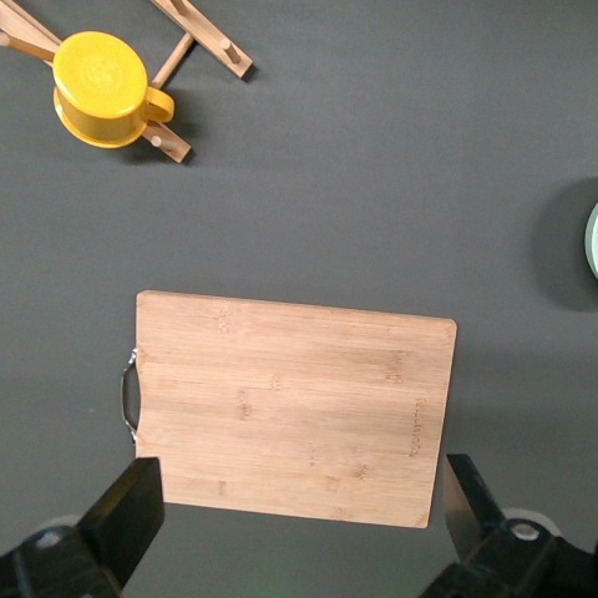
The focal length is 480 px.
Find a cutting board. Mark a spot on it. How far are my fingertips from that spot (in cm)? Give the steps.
Where the fingertips would meet: at (304, 486), depth ≈ 16.4 cm
Cutting board: at (283, 408), depth ≈ 51.5 cm
Ahead = object depth - fingertip depth = 51.5 - 16.4 = 35.1 cm
Right of the fingertips ≈ -4.5 cm
Down from the fingertips ≈ 4.8 cm
Distance = √(ahead² + right² + down²) = √(35.1² + (-4.5)² + 4.8²) = 35.7 cm
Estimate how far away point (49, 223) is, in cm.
49.6
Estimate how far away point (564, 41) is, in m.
0.452
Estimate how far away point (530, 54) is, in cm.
45.5
